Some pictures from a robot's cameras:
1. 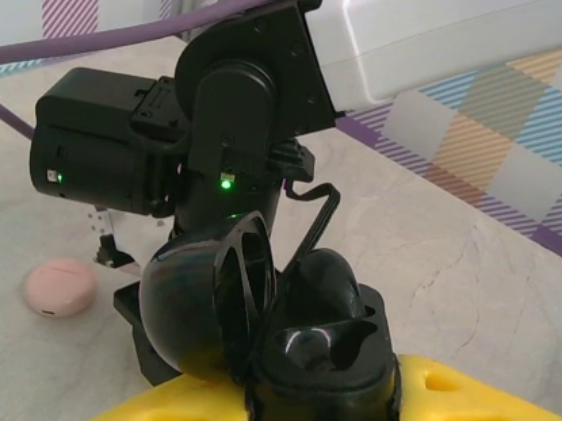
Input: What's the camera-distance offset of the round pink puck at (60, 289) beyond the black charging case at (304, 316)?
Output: roughly 0.330 m
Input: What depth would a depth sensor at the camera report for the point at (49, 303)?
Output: roughly 0.406 m
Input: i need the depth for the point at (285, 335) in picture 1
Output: roughly 0.078 m
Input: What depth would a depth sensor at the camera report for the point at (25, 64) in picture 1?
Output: roughly 0.684 m
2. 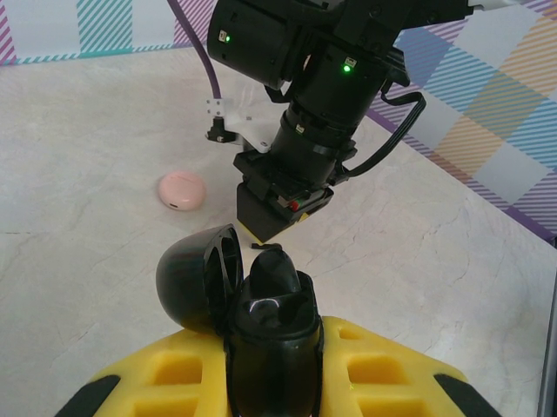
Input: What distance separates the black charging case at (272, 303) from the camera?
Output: roughly 0.076 m
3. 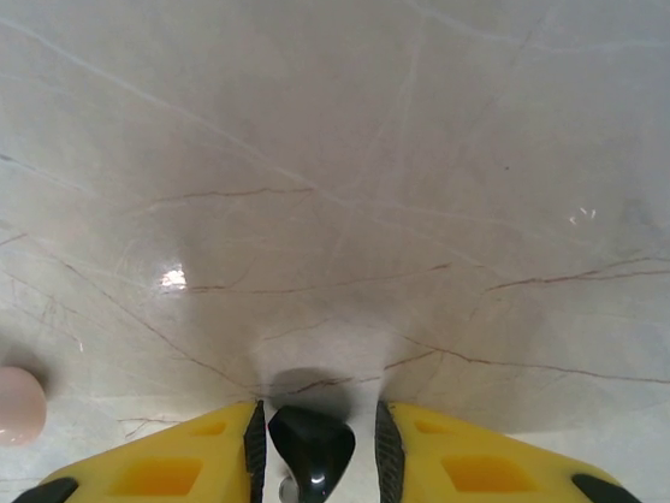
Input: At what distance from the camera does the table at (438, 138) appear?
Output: roughly 0.062 m
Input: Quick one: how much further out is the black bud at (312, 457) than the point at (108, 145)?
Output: roughly 0.021 m
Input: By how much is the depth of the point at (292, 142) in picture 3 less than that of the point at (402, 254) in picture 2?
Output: 0.363 m
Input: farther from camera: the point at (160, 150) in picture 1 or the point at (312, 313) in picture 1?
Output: the point at (160, 150) in picture 1
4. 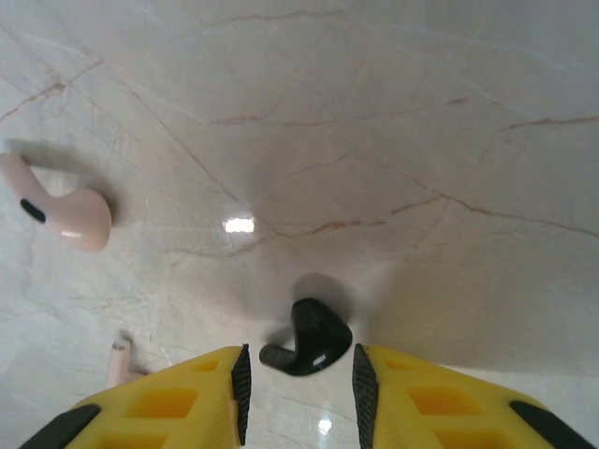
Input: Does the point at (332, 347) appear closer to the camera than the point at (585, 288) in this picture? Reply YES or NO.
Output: NO
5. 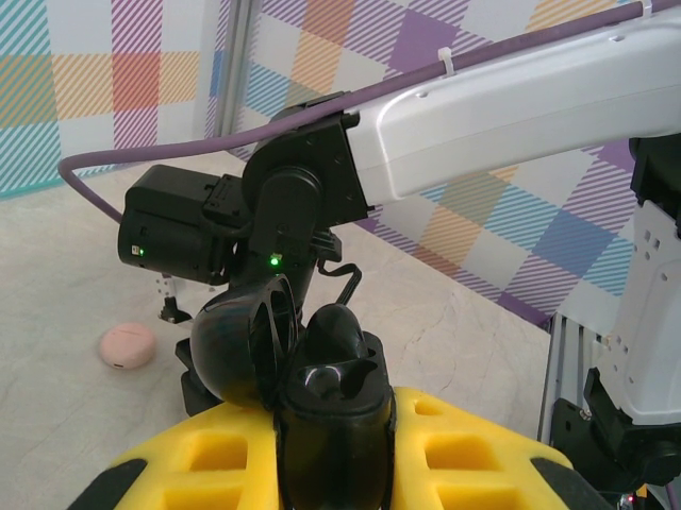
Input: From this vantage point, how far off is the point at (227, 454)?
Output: roughly 0.069 m
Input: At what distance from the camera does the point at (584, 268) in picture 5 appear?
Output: roughly 0.668 m
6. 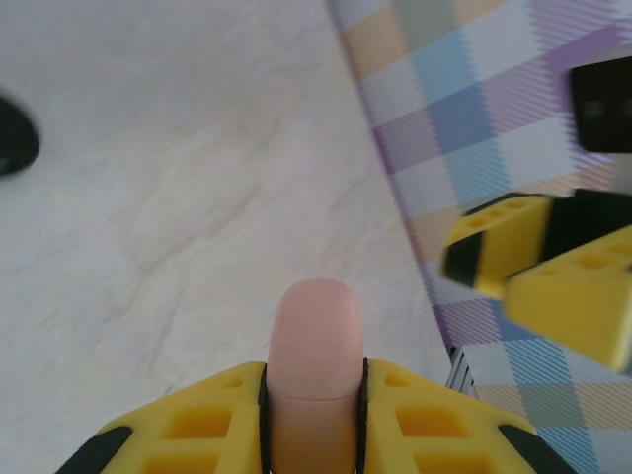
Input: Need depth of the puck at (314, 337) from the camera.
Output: roughly 0.076 m
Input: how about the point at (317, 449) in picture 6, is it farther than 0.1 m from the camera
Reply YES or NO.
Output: NO
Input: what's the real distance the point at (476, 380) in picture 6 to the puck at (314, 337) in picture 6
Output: roughly 0.780 m
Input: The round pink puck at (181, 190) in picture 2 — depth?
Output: roughly 0.359 m
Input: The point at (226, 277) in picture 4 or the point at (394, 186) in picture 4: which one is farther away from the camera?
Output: the point at (226, 277) in picture 4
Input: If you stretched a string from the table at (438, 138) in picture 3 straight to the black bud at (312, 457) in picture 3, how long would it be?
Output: roughly 0.061 m
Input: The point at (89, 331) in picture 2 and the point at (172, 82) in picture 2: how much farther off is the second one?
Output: roughly 0.276 m
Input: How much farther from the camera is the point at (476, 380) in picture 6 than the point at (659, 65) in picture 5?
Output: 0.547 m
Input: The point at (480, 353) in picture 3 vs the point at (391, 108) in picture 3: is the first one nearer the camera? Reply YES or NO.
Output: NO
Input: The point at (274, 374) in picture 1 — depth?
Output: roughly 0.070 m
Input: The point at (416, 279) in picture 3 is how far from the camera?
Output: roughly 0.075 m
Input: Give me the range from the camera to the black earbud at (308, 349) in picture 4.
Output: roughly 0.092 m
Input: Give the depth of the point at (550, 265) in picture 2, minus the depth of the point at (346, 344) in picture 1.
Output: 0.436 m
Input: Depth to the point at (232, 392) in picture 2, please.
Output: roughly 0.069 m
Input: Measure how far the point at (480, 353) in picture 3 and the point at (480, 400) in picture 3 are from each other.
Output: roughly 0.012 m
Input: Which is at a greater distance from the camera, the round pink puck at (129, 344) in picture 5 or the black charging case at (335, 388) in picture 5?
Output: the round pink puck
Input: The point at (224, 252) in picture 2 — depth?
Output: roughly 0.091 m
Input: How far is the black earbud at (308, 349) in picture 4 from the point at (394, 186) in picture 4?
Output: roughly 0.047 m
